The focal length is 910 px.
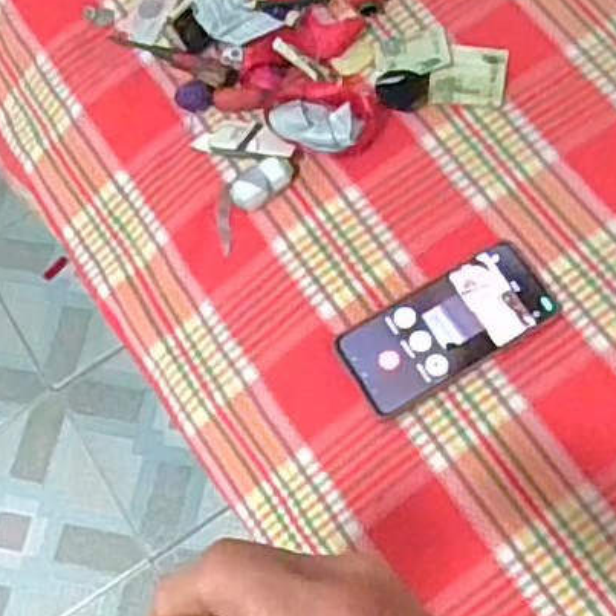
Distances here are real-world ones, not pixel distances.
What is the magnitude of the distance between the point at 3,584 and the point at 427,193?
95.1cm

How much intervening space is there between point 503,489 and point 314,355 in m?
0.18

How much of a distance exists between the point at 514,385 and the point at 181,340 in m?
0.27

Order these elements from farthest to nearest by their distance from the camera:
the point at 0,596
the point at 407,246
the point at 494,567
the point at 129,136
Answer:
the point at 0,596, the point at 129,136, the point at 407,246, the point at 494,567

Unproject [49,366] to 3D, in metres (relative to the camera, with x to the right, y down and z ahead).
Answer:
(-0.410, 0.092, 1.455)

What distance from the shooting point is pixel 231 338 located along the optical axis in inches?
29.24

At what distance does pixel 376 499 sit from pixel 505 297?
7.23 inches

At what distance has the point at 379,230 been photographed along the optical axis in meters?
0.74

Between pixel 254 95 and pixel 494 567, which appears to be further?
pixel 254 95

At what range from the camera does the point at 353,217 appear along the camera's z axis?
74.2cm

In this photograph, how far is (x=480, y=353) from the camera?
69.1 centimetres

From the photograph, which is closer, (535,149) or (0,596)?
(535,149)

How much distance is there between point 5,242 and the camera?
5.099 feet

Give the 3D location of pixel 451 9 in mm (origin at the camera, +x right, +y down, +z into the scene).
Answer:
(129, -267, 806)

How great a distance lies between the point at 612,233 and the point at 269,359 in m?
0.29

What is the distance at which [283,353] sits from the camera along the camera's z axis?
2.369ft

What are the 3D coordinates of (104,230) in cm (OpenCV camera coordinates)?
(-17.9, -6.9, 80.3)

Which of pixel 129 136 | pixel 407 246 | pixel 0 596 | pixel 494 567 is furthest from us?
pixel 0 596

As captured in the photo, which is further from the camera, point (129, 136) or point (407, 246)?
point (129, 136)

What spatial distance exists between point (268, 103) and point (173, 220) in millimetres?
129

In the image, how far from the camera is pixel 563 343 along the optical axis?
687mm

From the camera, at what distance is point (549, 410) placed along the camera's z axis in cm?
68.0

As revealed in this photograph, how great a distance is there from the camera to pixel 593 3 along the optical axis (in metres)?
0.80
